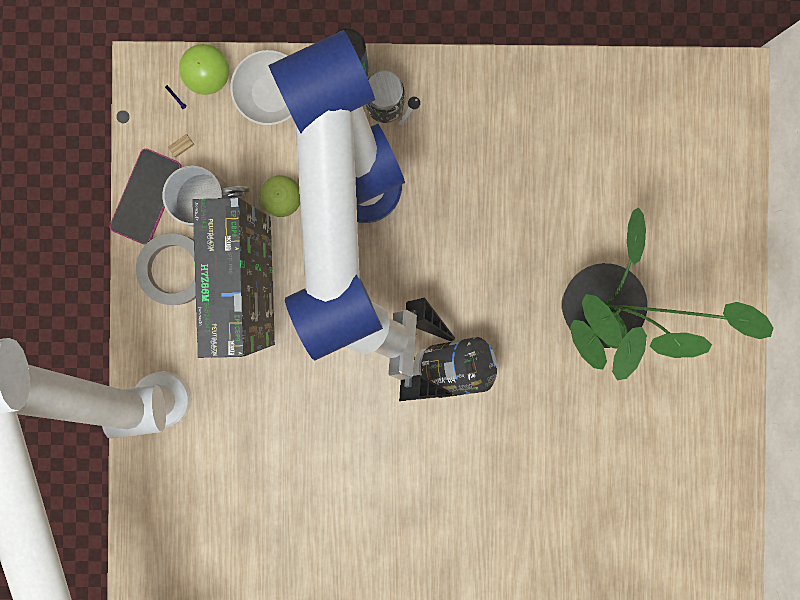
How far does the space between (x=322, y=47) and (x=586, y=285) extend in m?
0.530

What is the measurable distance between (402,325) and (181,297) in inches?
15.21

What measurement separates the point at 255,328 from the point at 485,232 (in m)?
0.407

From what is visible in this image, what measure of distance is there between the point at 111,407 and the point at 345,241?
351mm

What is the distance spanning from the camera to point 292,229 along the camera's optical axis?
1386 millimetres

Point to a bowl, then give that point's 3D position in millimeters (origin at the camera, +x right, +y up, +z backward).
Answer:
(259, 89), at (-222, 333, -1381)

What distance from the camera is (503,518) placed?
1387 millimetres

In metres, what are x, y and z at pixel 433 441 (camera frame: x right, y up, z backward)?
(0.053, -0.225, -1.387)

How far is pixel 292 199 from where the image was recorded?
133.4 centimetres

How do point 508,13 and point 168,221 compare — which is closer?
point 168,221

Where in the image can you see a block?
[180, 145]

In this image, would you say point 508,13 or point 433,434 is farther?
point 508,13

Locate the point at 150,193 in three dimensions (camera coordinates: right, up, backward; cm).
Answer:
(-39.4, 16.8, -137.8)

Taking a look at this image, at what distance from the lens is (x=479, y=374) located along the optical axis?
1.253 meters

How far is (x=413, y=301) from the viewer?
125.5cm

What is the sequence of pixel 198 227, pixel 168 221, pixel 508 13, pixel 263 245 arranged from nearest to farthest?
pixel 198 227 < pixel 263 245 < pixel 168 221 < pixel 508 13

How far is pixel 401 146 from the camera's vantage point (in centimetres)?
138.5

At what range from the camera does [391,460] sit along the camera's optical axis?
1387 millimetres

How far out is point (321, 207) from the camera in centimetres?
103.8
